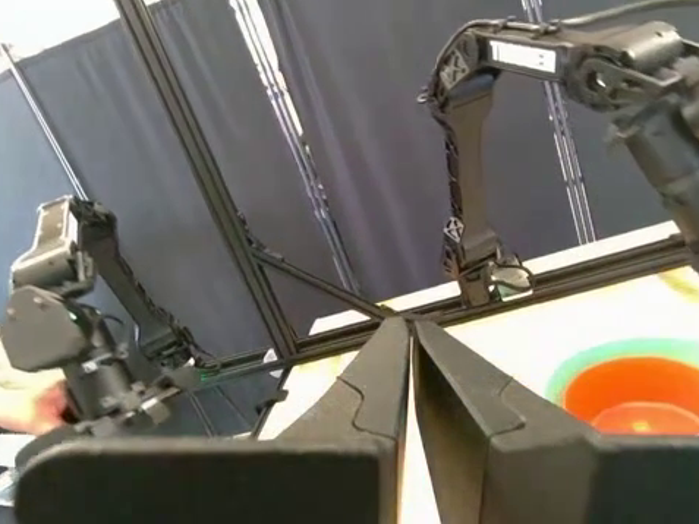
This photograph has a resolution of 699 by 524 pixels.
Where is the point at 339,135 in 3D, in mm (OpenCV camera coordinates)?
(-36, -462, 1737)

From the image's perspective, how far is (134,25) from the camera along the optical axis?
2.345 feet

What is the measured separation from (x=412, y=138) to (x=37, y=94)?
1429 mm

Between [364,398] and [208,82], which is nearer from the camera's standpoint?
[364,398]

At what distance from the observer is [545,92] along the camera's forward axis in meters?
1.558

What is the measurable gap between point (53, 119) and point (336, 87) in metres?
1.101

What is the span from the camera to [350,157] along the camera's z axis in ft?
5.750

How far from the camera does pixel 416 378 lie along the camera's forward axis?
9.5 centimetres

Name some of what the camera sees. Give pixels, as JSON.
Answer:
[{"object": "orange-red bowl", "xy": [652, 397]}]

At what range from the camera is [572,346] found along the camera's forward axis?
2.126 feet

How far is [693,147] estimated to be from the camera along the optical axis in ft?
1.137

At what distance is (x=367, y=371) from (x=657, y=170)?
387 millimetres

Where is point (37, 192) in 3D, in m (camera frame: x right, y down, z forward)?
(-1.260, -0.281, 1.947)

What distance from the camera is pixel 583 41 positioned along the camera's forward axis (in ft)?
1.343

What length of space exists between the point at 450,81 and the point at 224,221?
0.436m

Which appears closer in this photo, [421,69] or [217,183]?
[217,183]

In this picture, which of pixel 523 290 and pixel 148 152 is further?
pixel 148 152

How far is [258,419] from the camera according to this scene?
0.782 meters
